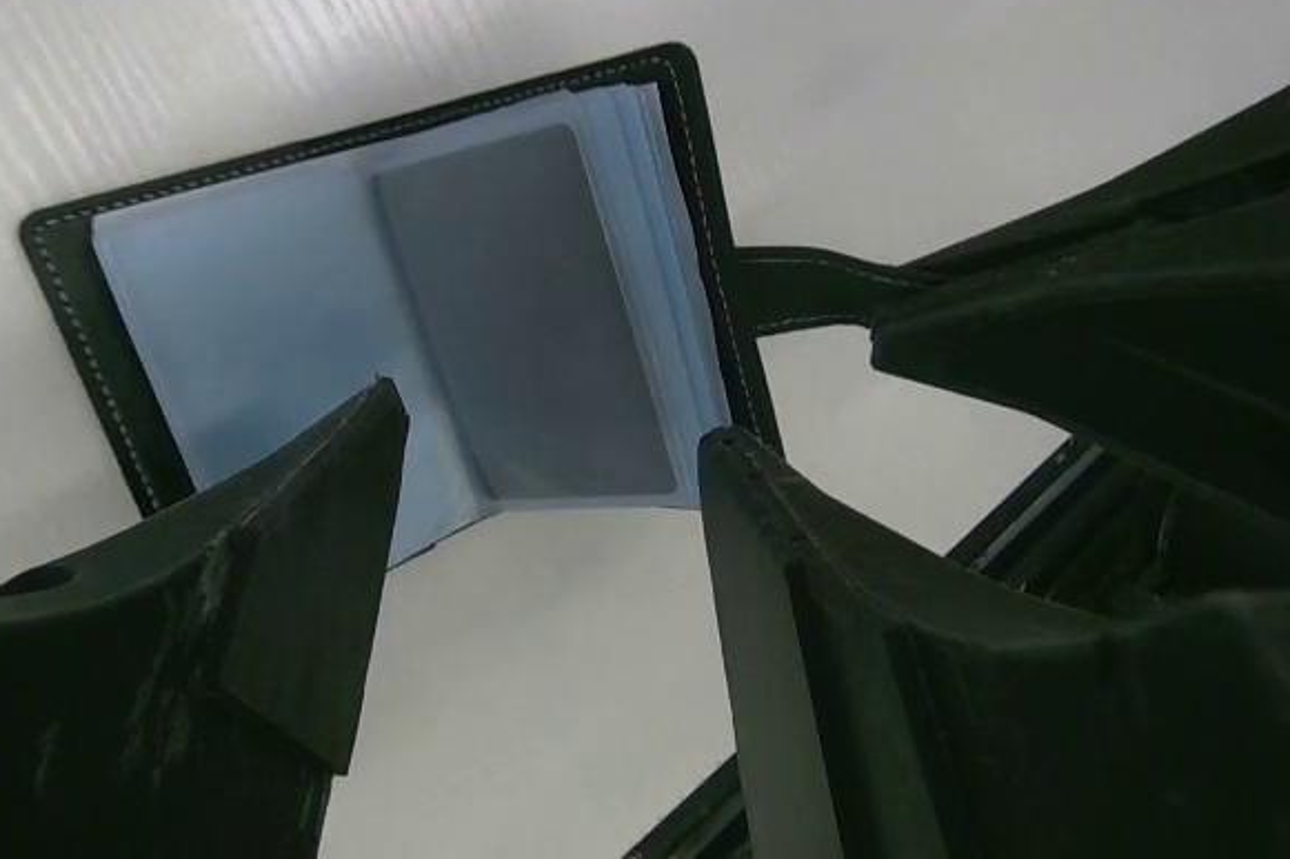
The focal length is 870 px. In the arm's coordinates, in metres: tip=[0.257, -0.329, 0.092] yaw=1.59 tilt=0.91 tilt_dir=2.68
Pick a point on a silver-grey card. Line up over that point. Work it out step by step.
Silver-grey card: pixel (522, 314)
Where the gripper would land: (419, 393)
Gap right in the picture ≈ 0.015 m
Gap up in the picture ≈ 0.020 m
Picture right, in the arm's axes = (cos(yaw), sin(yaw)) = (cos(1.59), sin(1.59)) = (-0.019, 1.000)
Picture up, in the arm's axes = (-sin(yaw), cos(yaw)) = (-1.000, -0.019)
Move = gap right × picture right + gap up × picture up = 0.015 × (-0.019, 1.000) + 0.020 × (-1.000, -0.019) = (-0.020, 0.015) m
Goal = tip + move = (0.257, -0.329) + (-0.020, 0.015) = (0.237, -0.314) m
Distance to move = √((-0.020)² + 0.015²) = 0.025 m
Lined up before moving (within 0.02 m)? 0.025 ≥ 0.02, so no
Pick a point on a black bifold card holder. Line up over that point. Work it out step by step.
Black bifold card holder: pixel (247, 280)
Where the gripper would land: (419, 393)
Gap right in the picture ≈ -0.037 m
Gap up in the picture ≈ 0.028 m
Picture right, in the arm's axes = (cos(yaw), sin(yaw)) = (cos(1.59), sin(1.59)) = (-0.019, 1.000)
Picture up, in the arm's axes = (-sin(yaw), cos(yaw)) = (-1.000, -0.019)
Move = gap right × picture right + gap up × picture up = -0.037 × (-0.019, 1.000) + 0.028 × (-1.000, -0.019) = (-0.027, -0.038) m
Goal = tip + move = (0.257, -0.329) + (-0.027, -0.038) = (0.230, -0.367) m
Distance to move = √((-0.027)² + (-0.038)²) = 0.047 m
Lined up before moving (within 0.02 m)? 0.047 ≥ 0.02, so no
